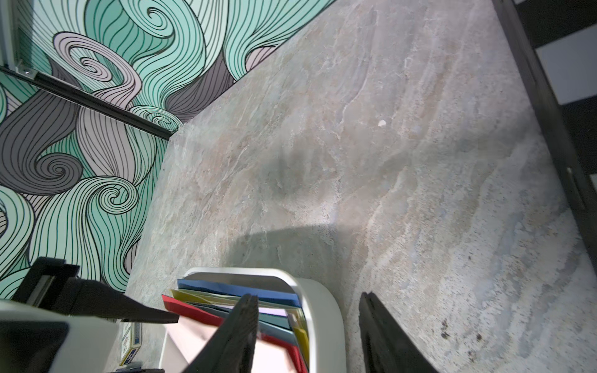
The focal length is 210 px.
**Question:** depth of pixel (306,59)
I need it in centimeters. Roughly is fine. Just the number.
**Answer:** 34

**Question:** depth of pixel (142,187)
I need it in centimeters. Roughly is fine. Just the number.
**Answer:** 76

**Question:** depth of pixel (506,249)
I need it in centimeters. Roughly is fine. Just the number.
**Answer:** 14

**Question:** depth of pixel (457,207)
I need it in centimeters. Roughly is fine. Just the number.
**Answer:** 16

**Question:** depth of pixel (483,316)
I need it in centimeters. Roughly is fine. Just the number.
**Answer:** 14

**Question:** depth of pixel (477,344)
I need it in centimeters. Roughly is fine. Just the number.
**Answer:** 14

